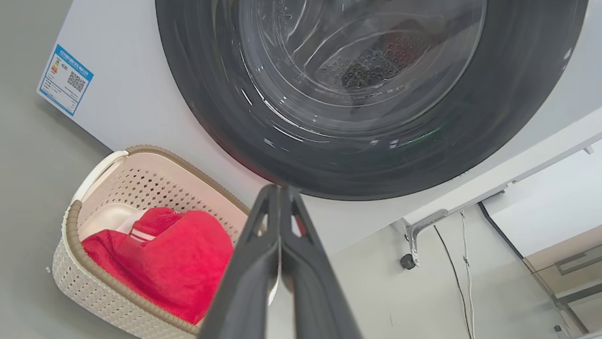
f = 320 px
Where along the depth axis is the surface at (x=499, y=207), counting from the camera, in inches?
88.9 inches
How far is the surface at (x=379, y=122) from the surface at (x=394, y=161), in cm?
5.6 centimeters
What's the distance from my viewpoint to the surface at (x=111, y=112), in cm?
45.9 centimeters
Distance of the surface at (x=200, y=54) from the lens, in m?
0.400 meters
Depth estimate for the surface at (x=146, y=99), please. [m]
0.445 meters
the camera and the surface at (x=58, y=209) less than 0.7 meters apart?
yep
